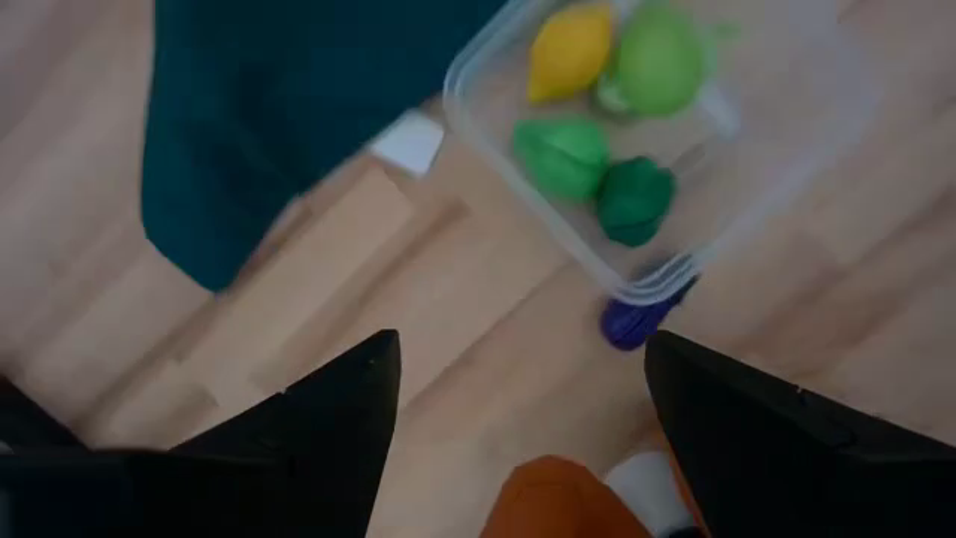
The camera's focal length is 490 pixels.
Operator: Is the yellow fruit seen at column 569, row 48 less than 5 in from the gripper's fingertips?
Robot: nope
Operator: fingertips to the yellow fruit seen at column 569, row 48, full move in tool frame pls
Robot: right by 1.5 in, up by 3.2 in, forward by 7.8 in
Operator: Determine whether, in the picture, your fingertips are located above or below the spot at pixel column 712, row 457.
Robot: above
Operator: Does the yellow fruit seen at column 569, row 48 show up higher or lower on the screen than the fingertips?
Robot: higher
